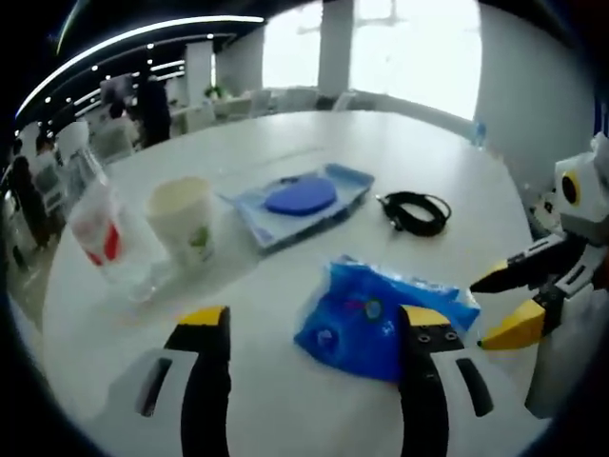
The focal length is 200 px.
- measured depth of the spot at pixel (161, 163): 43.4 cm
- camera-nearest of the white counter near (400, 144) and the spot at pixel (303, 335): the spot at pixel (303, 335)
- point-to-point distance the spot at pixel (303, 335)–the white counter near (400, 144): 67.5 cm
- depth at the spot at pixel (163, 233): 13.4 cm
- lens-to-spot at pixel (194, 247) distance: 15.8 cm
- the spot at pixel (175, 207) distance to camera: 15.5 cm
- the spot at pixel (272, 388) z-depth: 10.3 cm
